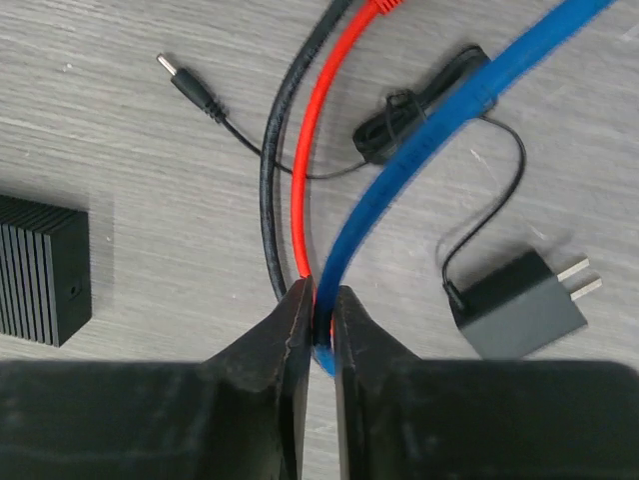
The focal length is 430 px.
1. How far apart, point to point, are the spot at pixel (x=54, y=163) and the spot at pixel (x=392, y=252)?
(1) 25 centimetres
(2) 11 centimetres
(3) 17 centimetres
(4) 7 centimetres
(3) 17 centimetres
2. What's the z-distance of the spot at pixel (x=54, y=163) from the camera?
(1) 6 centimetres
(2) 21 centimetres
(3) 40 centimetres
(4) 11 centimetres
(2) 21 centimetres
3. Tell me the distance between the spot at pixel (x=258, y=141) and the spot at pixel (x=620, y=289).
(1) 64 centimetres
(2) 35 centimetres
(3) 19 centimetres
(3) 19 centimetres
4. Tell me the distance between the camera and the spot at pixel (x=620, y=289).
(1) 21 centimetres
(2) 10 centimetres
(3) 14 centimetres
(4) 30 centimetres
(1) 21 centimetres
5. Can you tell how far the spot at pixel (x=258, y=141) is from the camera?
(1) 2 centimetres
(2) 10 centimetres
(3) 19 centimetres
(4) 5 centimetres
(3) 19 centimetres
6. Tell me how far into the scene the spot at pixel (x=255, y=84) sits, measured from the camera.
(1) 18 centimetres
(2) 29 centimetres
(1) 18 centimetres
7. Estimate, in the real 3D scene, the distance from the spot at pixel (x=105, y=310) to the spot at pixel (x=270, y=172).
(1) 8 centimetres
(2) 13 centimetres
(2) 13 centimetres
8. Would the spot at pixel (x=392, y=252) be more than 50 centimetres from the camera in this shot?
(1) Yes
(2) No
(2) No
